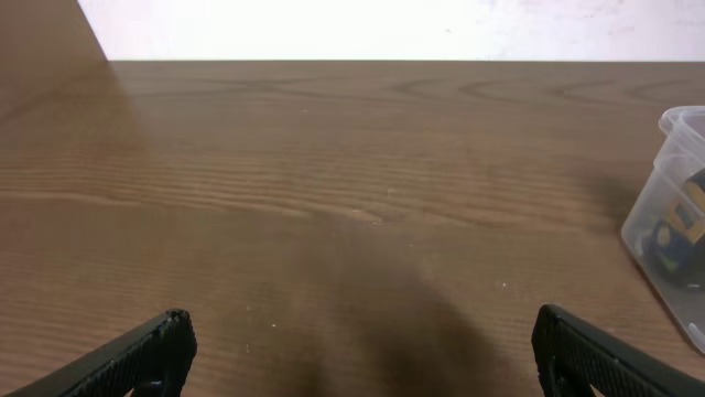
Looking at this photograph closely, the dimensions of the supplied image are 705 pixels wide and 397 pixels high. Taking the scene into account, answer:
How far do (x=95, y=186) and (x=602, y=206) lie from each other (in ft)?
1.568

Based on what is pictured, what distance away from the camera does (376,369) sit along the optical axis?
21.0cm

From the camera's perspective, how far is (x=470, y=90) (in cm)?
47.3

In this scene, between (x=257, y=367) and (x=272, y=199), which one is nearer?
(x=257, y=367)

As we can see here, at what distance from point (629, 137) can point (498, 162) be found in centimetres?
15.4

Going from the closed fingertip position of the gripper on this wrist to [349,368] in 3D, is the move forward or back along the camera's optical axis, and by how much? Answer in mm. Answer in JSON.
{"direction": "forward", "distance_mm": 116}

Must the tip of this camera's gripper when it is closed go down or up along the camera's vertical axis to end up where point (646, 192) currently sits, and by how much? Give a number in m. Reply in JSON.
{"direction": "up", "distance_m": 0.039}

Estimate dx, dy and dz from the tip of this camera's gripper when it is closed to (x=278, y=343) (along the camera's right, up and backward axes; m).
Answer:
(-0.048, -0.057, -0.131)

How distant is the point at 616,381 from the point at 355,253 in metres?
0.223

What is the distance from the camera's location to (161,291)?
259 mm

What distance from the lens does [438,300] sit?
0.242 meters

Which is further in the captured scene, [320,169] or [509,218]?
[320,169]

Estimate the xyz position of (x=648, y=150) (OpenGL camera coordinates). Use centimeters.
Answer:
(29.5, 4.9, -35.5)

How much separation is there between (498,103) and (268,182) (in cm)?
29.8

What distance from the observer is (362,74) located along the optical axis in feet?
1.748

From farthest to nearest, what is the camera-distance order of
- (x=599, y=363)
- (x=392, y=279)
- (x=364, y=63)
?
(x=364, y=63), (x=392, y=279), (x=599, y=363)

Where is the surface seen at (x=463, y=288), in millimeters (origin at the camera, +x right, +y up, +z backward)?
(75, -62, -249)

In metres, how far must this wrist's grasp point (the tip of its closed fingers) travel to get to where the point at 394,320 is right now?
0.148

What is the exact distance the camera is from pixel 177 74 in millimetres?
574

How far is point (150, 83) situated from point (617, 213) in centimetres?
62.7

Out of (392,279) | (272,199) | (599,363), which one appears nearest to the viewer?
(599,363)

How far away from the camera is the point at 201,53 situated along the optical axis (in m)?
0.602

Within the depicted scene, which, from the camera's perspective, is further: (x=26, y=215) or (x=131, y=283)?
(x=26, y=215)

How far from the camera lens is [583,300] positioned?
237 millimetres

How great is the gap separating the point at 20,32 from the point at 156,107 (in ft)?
0.726

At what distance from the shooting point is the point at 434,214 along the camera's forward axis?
30.5 centimetres

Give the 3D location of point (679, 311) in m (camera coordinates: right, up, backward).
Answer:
(0.199, -0.069, -0.218)
